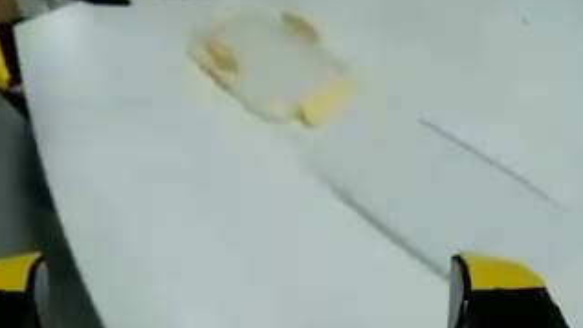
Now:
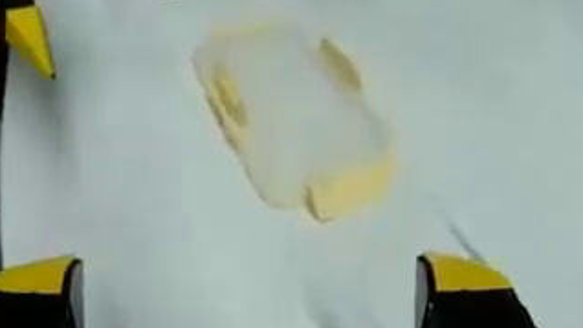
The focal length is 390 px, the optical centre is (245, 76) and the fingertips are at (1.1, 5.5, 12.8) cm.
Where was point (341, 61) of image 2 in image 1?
[305, 27]
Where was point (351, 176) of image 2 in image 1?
[329, 96]
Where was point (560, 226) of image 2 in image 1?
[515, 110]
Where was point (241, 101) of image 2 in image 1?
[232, 58]
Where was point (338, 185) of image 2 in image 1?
[321, 101]
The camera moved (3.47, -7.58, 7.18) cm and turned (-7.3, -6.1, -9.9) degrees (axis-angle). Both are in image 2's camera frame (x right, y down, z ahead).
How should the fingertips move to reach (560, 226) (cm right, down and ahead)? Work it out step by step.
Match in image 1: (515, 110)
Lens distortion: too large to triangulate
Estimated depth ≈ 20.4 cm
Right of the camera ≈ 23.6 cm
Down from the camera ≈ 11.2 cm
Offset = (right, down, depth) - fingertips = (23.6, 11.2, 20.4) - (1.1, 5.5, 12.8) = (22.5, 5.7, 7.6) cm
Between the fingers? no
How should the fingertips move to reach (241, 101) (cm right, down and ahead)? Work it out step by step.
Match in image 1: (232, 58)
Lens distortion: small
Corrected for the turn = (232, 58) rotated by (7.3, 6.1, 9.9) degrees = (281, 9)
Disparity in y = 9 - 101 = -92 px
Pixels from centre = 9 - 76 = -67 px
Depth = (focal length × move down - pixels from centre × move ahead) / disparity = (390 × (-7.58) - (-67) × 7.18) / (-92) = (-2956.2 - (-481.06)) / (-92) = -2475.14 / (-92) = 26.9 cm
Right of the camera = (x - centre x) × depth / focal length = (241 - 245) × 26.9 / 390 = -0.3 cm
Down from the camera = (y - centre y) × depth / focal length = (101 - 76) × 26.9 / 390 = 1.7 cm
Offset = (right, down, depth) - fingertips = (-0.3, 1.7, 26.9) - (1.1, 5.5, 12.8) = (-1.4, -3.8, 14.1) cm
Between the fingers? no
